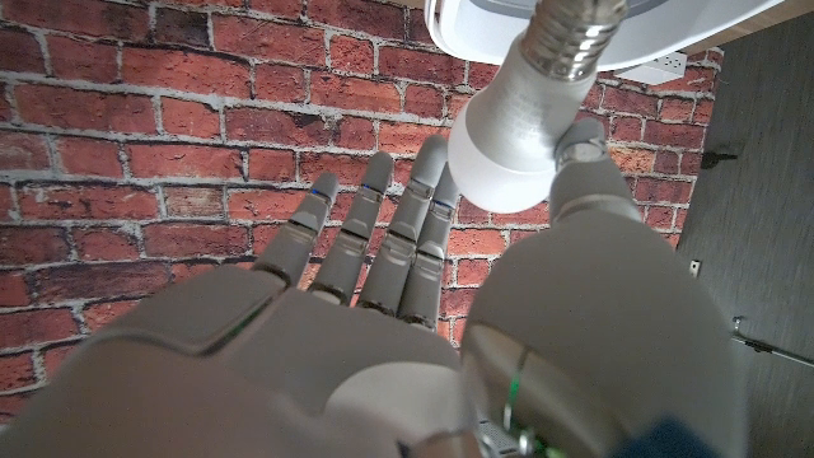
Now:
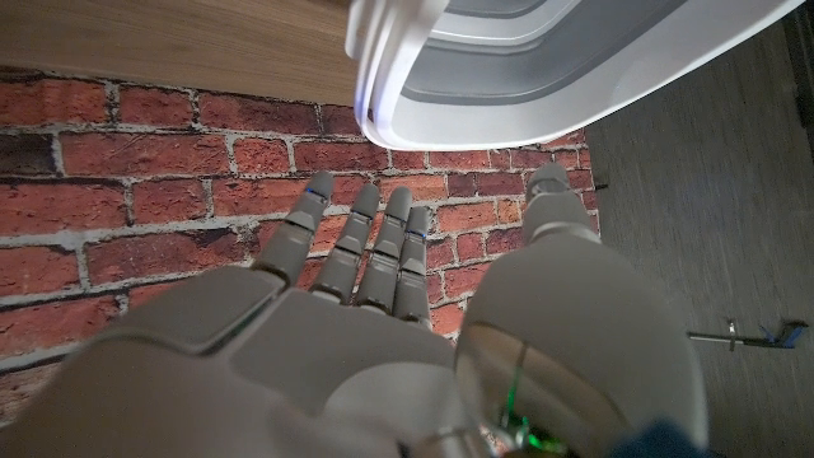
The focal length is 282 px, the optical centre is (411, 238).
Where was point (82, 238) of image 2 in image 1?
[223, 102]
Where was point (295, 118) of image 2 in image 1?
[385, 21]
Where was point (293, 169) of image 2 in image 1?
[375, 72]
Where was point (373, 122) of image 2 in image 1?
[439, 28]
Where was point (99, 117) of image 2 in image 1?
[237, 2]
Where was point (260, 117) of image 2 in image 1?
[354, 16]
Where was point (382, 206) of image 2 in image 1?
[448, 122]
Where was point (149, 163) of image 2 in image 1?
[267, 48]
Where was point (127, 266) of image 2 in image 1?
[249, 131]
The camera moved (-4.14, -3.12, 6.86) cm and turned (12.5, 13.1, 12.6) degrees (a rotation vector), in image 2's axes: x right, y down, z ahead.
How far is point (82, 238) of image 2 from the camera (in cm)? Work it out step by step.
Match in image 1: (223, 102)
Lens distortion: small, but non-square pixels can throw off triangulation
Depth by eye ~ 38.4 cm
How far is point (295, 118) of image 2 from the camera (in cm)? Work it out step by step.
Match in image 1: (385, 21)
Lens distortion: small, but non-square pixels can throw off triangulation
Depth by eye ~ 52.9 cm
